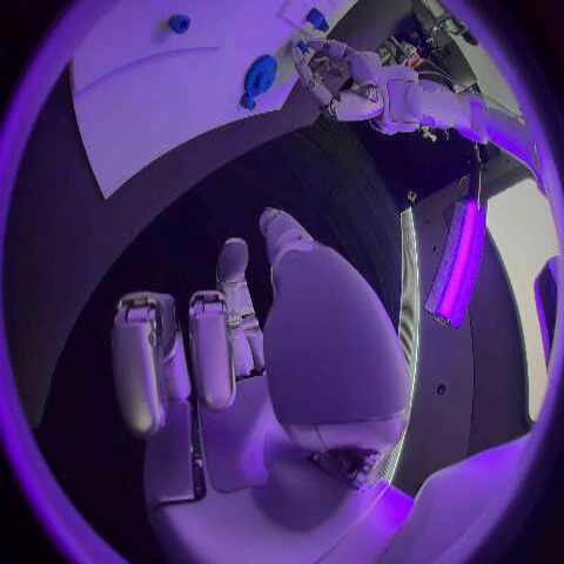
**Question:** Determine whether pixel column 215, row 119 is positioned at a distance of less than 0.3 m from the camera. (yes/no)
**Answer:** Yes.

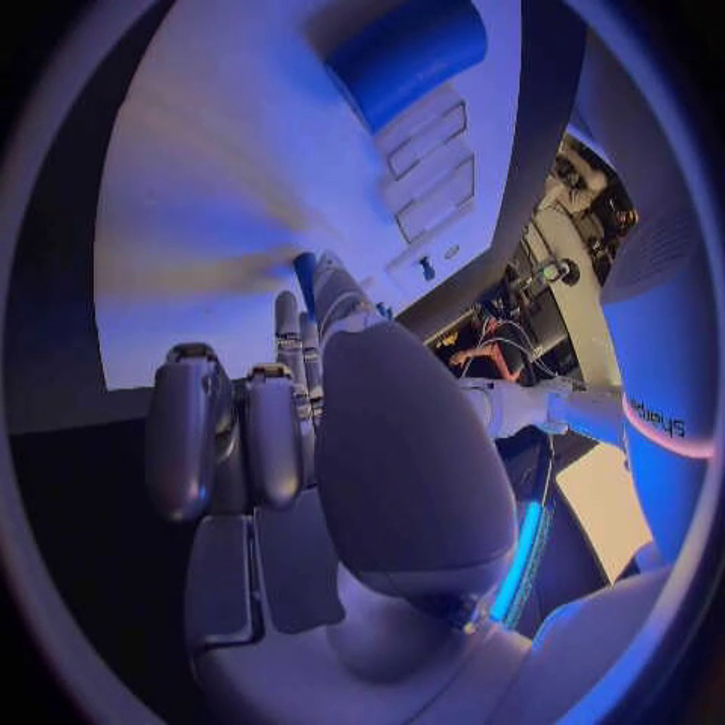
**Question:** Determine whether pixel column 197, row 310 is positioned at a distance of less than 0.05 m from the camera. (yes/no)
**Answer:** No.

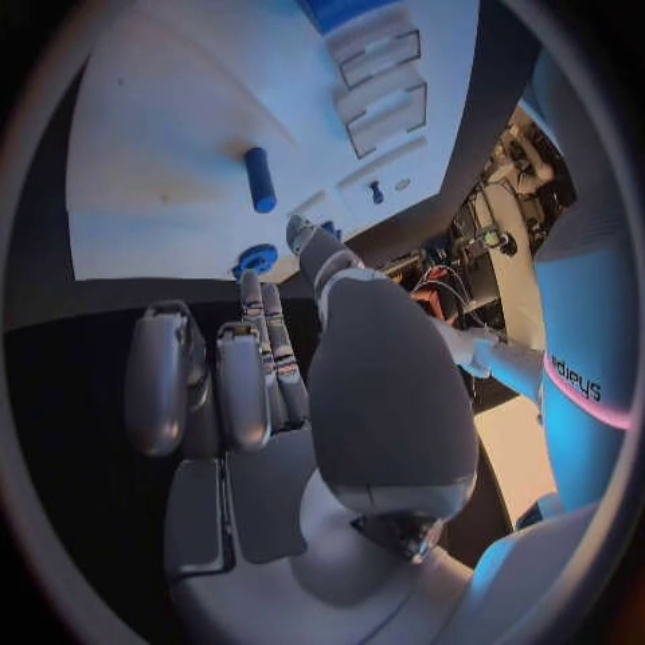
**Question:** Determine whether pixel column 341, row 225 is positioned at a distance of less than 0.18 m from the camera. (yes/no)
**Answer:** No.

